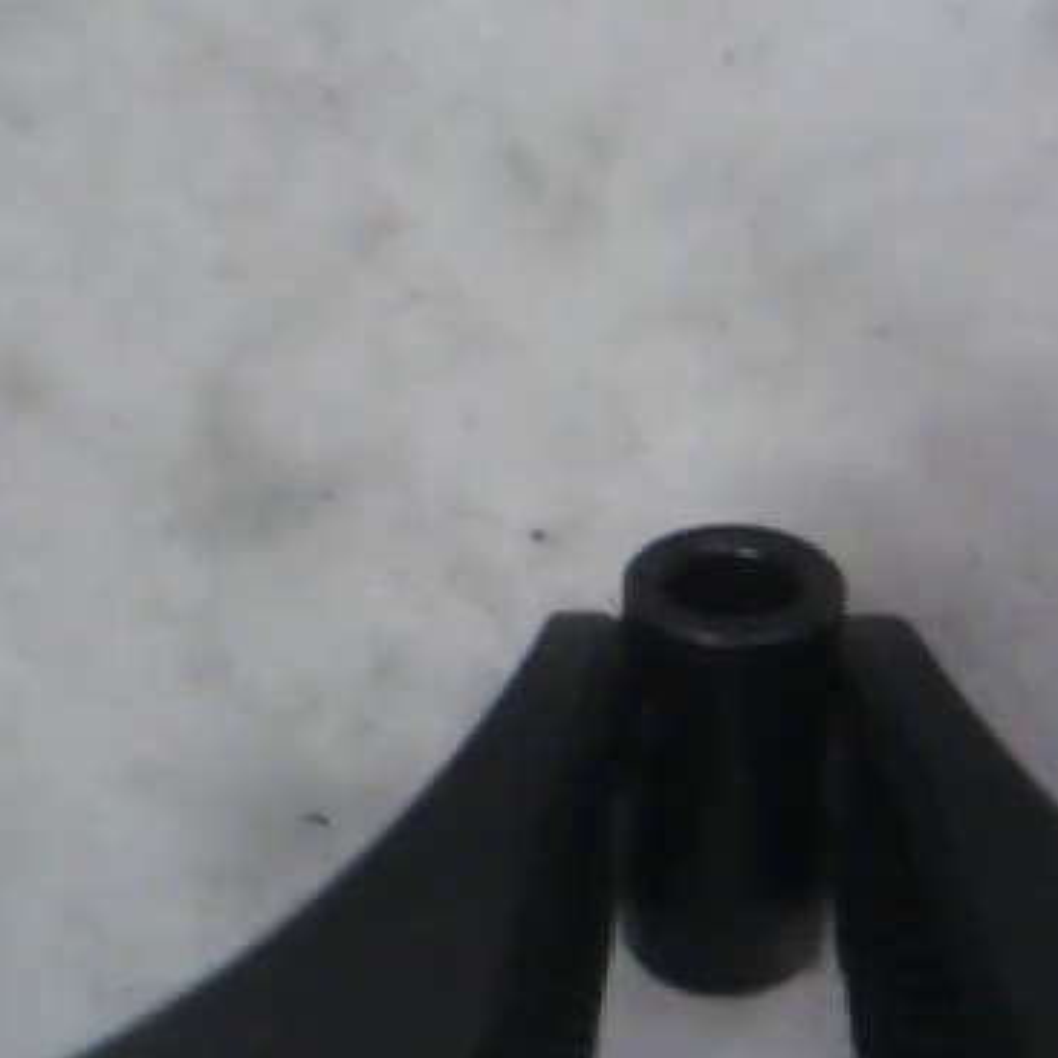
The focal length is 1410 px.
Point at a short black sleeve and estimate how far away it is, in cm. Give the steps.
Pixel: (732, 724)
Edges: (732, 527), (732, 995)
Size in the image = 995 - 527 = 468 px
Real size ~ 3.7 cm
Distance from the camera = focal length * real size / size in the image = 1410 * 3.7 / 468 = 11.1 cm
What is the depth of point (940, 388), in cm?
17.6
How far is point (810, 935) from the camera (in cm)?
11.4
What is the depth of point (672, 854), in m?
0.110
